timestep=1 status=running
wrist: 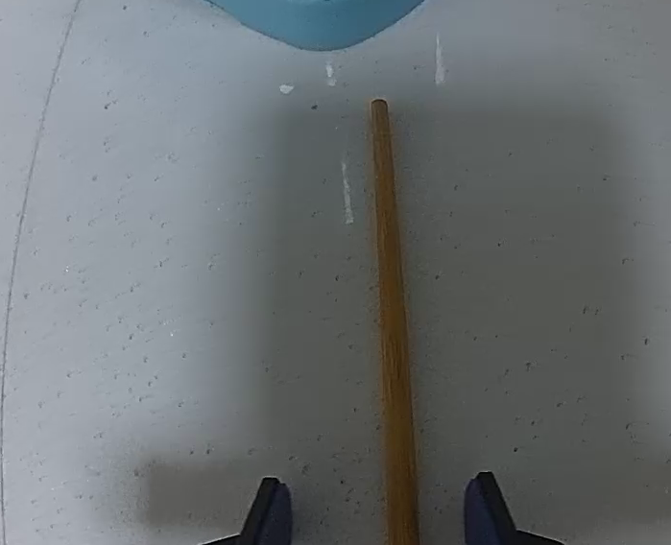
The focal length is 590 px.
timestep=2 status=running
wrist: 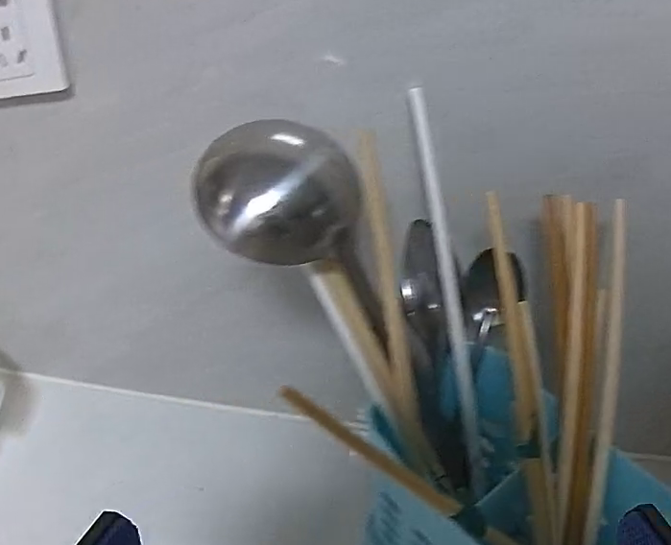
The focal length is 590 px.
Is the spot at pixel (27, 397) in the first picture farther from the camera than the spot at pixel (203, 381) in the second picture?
no
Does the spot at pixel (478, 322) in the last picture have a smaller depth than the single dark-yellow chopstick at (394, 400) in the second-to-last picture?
no
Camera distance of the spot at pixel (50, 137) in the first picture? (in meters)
~0.17 m
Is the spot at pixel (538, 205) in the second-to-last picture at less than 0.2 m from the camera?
yes
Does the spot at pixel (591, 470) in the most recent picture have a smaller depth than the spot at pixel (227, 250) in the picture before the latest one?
no
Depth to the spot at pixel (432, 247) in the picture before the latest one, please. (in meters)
~0.14 m
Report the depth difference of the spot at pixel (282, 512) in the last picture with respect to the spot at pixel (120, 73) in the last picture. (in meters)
~0.09 m
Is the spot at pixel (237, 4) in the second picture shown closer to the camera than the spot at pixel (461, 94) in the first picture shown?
no
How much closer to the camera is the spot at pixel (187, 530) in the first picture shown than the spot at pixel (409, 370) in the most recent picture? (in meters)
0.12 m
